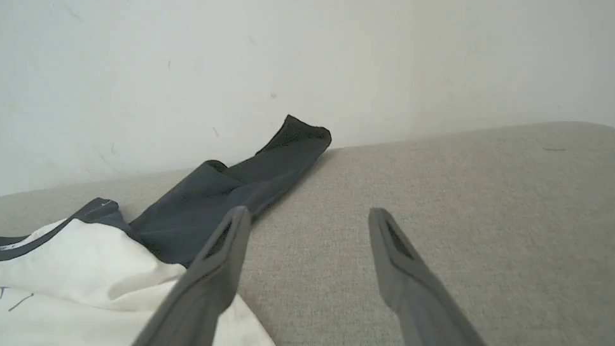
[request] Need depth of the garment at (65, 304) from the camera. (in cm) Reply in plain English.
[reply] Looks like 23.2 centimeters.
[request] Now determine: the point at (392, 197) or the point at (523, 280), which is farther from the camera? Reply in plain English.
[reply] The point at (392, 197) is the farther one.
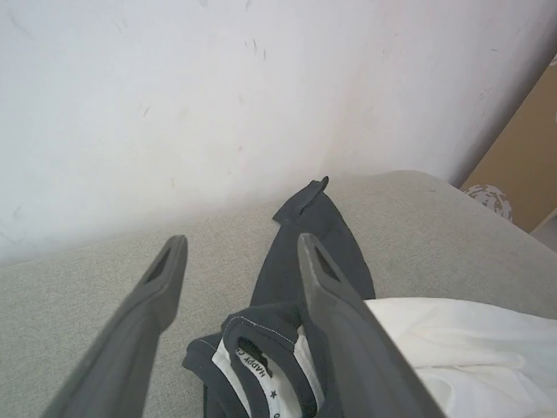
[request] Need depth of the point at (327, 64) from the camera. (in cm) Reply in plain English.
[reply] Looks like 47.4 centimeters.
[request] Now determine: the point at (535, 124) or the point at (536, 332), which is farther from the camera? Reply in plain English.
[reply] The point at (535, 124) is the farther one.
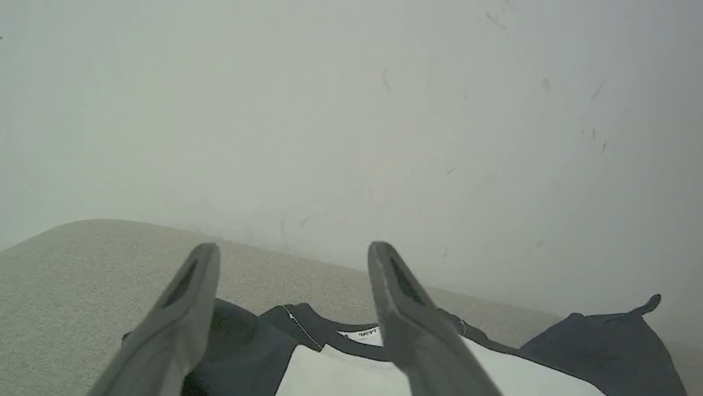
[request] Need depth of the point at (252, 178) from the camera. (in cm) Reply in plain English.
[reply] Looks like 60.2 centimeters.
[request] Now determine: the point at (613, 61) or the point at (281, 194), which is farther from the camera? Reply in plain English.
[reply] The point at (281, 194) is the farther one.
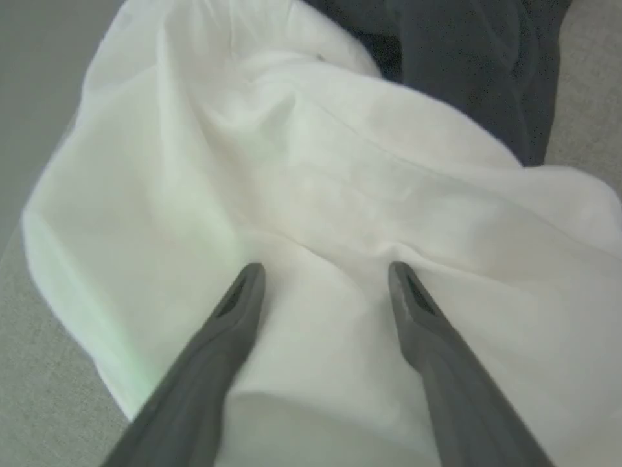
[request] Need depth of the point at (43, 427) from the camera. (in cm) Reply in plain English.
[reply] Looks like 20.0 centimeters.
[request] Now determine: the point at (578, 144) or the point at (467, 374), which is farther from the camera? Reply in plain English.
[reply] The point at (578, 144) is the farther one.
